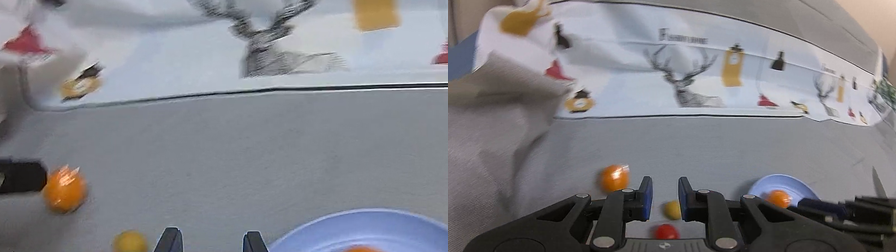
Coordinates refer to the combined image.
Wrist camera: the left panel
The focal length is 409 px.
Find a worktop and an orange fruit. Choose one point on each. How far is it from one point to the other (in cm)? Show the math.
Worktop: pixel (327, 150), depth ≈ 37.6 cm
Orange fruit: pixel (65, 191), depth ≈ 34.9 cm
Offset across the image ≈ 24.3 cm
Depth offset = 37.6 - 34.9 = 2.7 cm
Distance = √(offset across the image² + depth offset²) = √(24.3² + 2.7²) = 24.4 cm
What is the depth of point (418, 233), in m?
0.28
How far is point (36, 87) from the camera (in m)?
0.48
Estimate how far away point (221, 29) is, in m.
0.54
